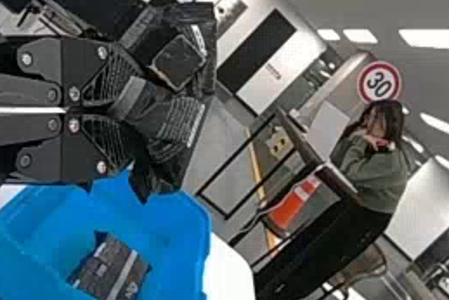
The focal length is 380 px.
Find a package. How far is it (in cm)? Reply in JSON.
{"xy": [108, 276], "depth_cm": 43.6}
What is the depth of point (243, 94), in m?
7.238
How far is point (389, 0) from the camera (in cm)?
425.3
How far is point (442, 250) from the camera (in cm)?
644.8
